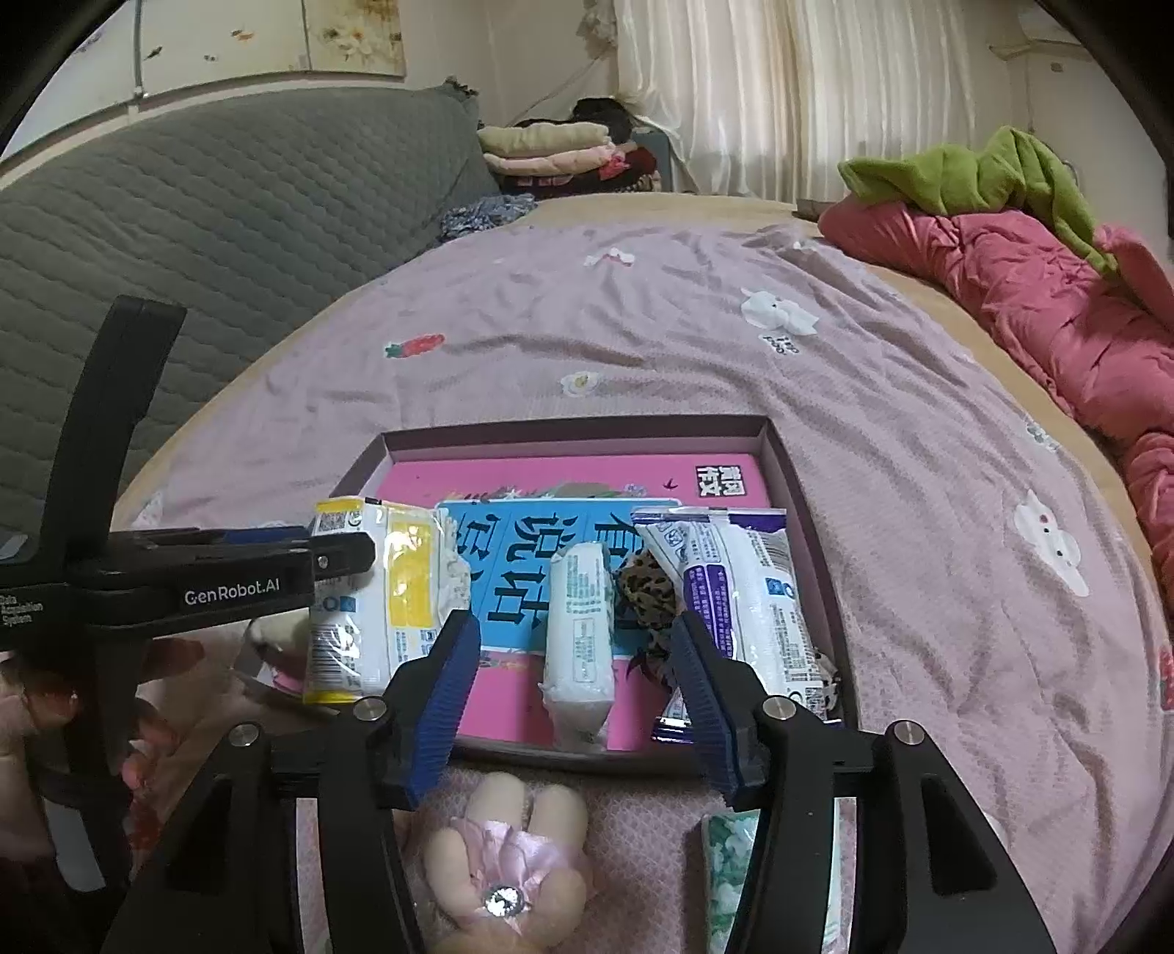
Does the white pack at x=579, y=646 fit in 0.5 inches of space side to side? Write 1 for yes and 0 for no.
0
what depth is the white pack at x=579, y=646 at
Roughly 15.4 centimetres.
